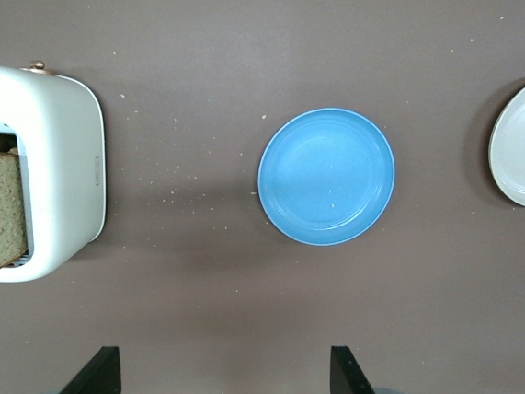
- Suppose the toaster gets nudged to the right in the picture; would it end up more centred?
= yes
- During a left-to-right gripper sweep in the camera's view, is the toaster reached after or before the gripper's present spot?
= before
